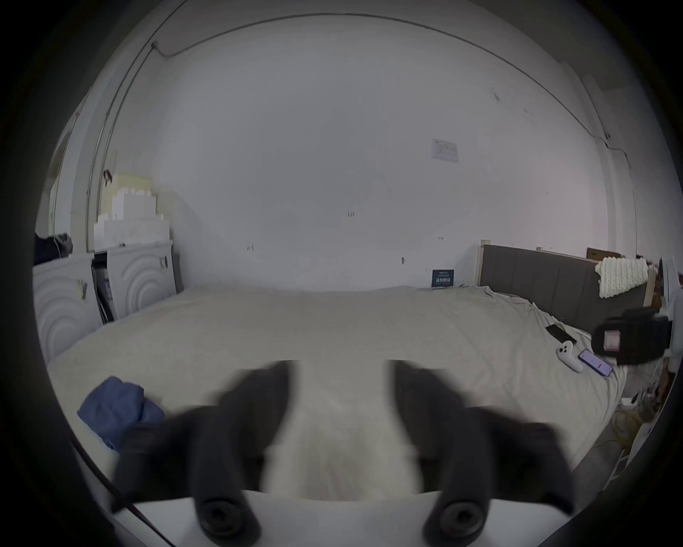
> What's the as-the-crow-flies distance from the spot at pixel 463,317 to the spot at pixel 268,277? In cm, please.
111.7 centimetres
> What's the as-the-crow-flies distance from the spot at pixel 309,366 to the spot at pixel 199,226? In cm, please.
127.3 centimetres
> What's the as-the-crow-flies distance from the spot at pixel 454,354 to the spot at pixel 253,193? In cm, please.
133.4 centimetres
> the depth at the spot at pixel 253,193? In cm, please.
114.2 centimetres
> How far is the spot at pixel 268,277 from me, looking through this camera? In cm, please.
124.1 centimetres
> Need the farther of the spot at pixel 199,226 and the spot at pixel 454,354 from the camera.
the spot at pixel 199,226
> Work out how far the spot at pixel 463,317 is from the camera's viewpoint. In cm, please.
73.8 centimetres
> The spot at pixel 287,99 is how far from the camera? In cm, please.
101.2 centimetres
